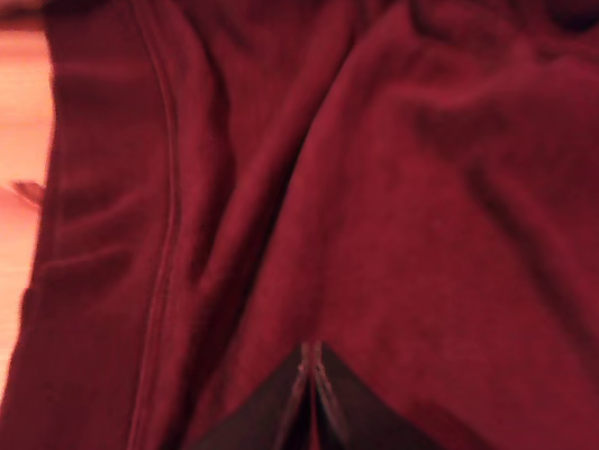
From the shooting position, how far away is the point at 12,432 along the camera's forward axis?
7.14 inches

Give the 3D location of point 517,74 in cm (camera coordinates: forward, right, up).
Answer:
(33.6, 14.0, 9.7)

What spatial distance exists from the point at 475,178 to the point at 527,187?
0.030 metres

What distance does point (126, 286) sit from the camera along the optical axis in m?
0.221

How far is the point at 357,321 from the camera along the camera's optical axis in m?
0.229

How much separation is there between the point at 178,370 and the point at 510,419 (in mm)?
140

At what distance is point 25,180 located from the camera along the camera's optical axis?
25.3 centimetres

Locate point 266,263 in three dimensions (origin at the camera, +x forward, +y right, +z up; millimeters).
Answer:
(233, -15, -18)

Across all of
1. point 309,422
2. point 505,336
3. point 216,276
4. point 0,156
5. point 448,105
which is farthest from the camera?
point 448,105

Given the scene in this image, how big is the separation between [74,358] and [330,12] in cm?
26.8

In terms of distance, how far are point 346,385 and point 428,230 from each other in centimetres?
17.6

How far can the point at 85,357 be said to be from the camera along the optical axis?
201mm

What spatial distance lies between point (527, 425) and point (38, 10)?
358 mm

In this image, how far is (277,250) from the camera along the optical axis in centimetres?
23.8

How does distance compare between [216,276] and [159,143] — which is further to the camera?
[159,143]

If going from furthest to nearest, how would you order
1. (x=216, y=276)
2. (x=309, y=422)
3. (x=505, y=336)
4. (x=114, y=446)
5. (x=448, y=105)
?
1. (x=448, y=105)
2. (x=505, y=336)
3. (x=216, y=276)
4. (x=114, y=446)
5. (x=309, y=422)

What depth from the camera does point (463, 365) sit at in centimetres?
22.5

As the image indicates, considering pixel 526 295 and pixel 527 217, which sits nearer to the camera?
pixel 526 295

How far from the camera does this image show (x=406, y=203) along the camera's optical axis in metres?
0.273

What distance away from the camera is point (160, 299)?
0.703ft

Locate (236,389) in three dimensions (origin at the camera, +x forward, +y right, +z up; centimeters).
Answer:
(20.0, -2.5, -6.6)

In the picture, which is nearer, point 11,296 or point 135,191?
point 11,296

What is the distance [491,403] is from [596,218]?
0.133 m
